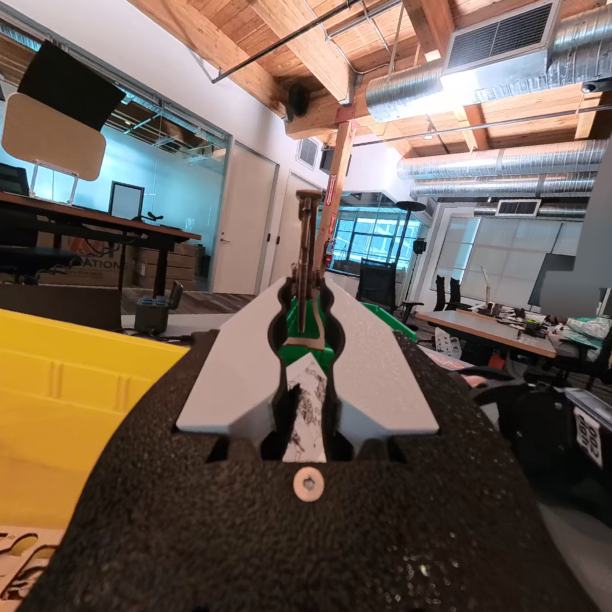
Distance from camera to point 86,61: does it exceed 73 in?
Yes.
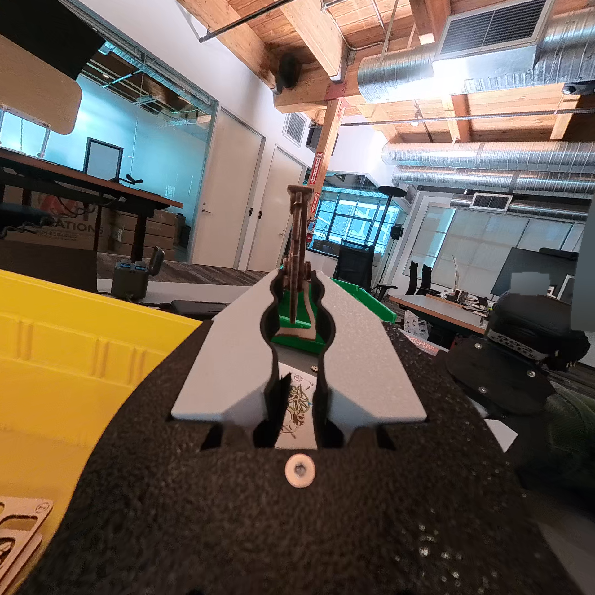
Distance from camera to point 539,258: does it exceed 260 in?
No.
